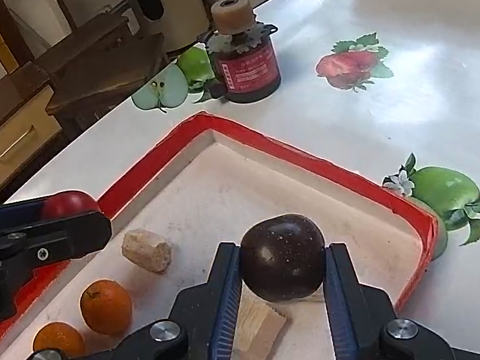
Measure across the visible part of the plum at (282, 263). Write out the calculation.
True size: about 2.7 cm
Edges: (282, 215), (282, 301)
Size in pixels = 301 - 215 = 86 px
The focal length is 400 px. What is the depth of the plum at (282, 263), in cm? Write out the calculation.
Depth = focal length * true size / size in pixels = 400 * 2.7 / 86 = 12.6 cm
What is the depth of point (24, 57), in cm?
168.9
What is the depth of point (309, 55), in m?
0.39
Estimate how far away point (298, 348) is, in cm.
19.7
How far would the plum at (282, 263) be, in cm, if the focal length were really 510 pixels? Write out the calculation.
Depth = focal length * true size / size in pixels = 510 * 2.7 / 86 = 16.0 cm
